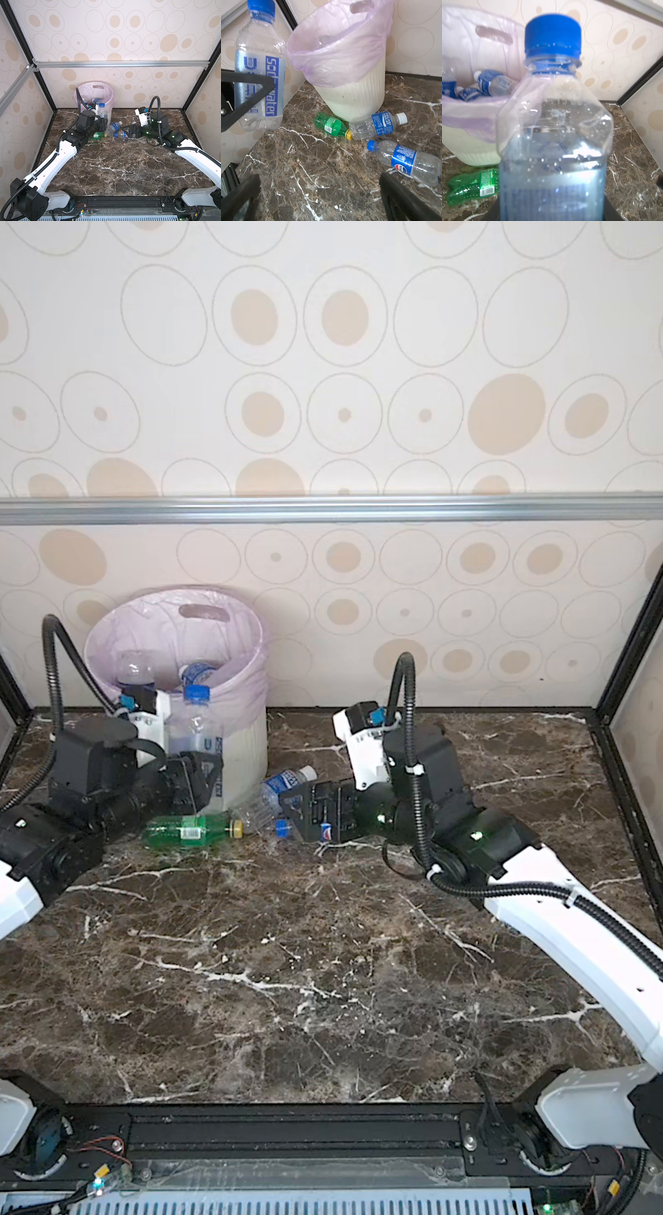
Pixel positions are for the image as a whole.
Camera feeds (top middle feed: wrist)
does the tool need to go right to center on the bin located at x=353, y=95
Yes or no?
yes
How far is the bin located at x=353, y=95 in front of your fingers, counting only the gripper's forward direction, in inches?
roughly 10.4 inches
